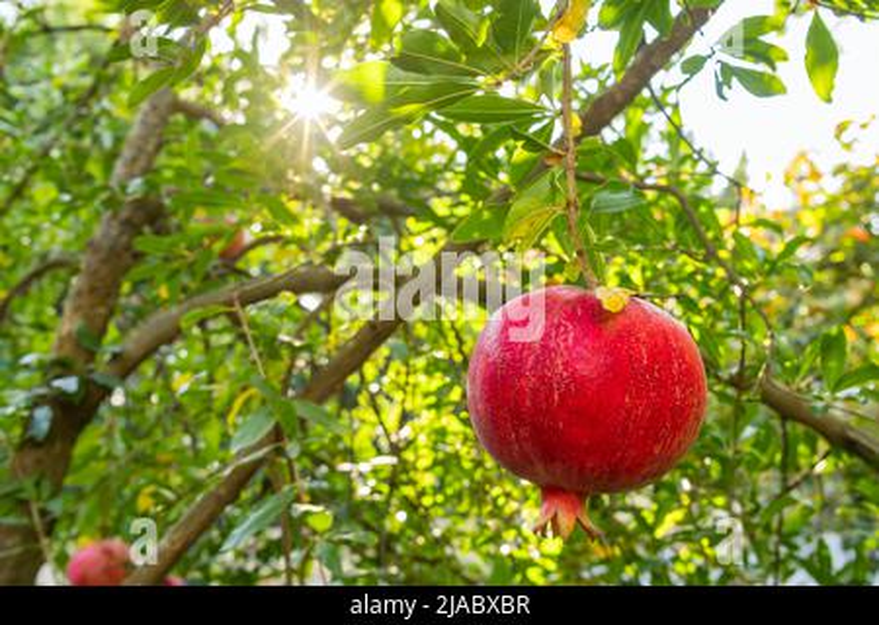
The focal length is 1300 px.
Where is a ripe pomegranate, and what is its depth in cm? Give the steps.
Pixel: (585, 397)
Endpoints: (467, 393), (704, 401)
Size in the image = √((704 - 467)² + (401 - 393)²) = 237 px
True size ≈ 9.5 cm
Depth = focal length × true size / size in the image = 1300 × 9.5 / 237 = 52.1 cm
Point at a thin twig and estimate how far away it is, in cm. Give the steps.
Pixel: (573, 172)
Endpoints: (563, 45), (590, 288)
Size in the image = √((590 - 563)² + (288 - 45)²) = 244 px
True size ≈ 9.6 cm
Depth = focal length × true size / size in the image = 1300 × 9.6 / 244 = 51.1 cm
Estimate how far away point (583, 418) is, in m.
0.51
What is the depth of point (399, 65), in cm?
53.6
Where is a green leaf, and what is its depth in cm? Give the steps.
Pixel: (403, 110)
Endpoints: (336, 141), (467, 83)
Size in the image = √((467 - 336)² + (141 - 83)²) = 143 px
True size ≈ 5.9 cm
Depth = focal length × true size / size in the image = 1300 × 5.9 / 143 = 53.6 cm
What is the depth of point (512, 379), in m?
0.52
